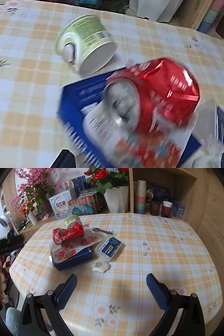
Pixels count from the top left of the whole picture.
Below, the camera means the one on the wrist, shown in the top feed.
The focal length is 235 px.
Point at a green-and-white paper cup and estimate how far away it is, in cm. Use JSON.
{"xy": [88, 44], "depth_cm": 30.1}
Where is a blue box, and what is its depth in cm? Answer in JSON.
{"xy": [88, 133], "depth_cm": 22.0}
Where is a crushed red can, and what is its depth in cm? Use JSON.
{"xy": [160, 99], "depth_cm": 23.5}
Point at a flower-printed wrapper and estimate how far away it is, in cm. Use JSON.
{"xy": [149, 156], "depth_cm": 23.7}
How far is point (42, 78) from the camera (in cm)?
31.9
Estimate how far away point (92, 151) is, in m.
0.220
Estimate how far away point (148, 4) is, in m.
0.552
